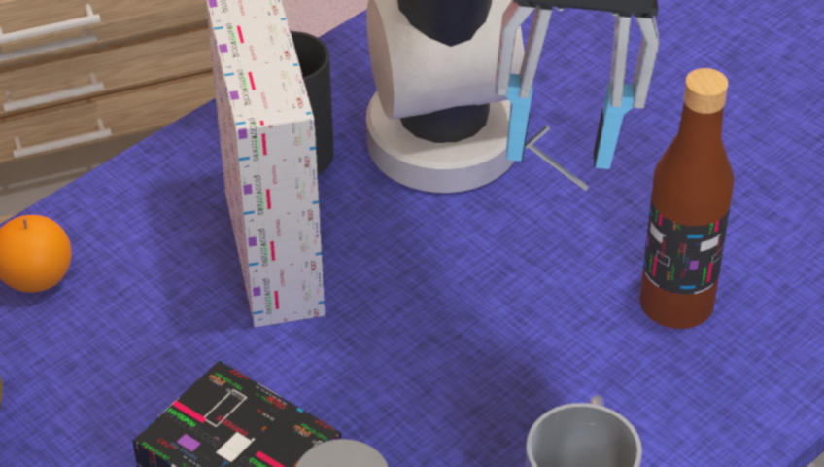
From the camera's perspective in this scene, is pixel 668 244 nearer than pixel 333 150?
Yes

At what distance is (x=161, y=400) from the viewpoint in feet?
4.836

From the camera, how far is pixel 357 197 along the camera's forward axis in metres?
1.630

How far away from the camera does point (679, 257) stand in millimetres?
1467

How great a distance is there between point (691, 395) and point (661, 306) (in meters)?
0.078

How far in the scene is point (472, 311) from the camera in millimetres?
1537

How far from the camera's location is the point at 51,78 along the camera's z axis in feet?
8.949

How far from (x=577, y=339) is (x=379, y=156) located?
24.9 centimetres

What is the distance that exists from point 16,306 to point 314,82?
0.990ft

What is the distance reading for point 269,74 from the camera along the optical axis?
1.420 meters

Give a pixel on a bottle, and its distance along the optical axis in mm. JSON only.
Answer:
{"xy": [689, 210], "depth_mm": 1431}

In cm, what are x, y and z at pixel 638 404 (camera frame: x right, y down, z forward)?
(17.3, 13.0, 146.9)

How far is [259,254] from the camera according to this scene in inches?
57.87

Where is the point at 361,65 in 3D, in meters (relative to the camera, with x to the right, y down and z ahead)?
(-0.046, -0.153, 1.752)

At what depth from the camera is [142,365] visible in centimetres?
149.9

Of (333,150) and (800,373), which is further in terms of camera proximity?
(333,150)

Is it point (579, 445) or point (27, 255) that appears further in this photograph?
point (27, 255)

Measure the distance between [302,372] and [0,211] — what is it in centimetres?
146.4
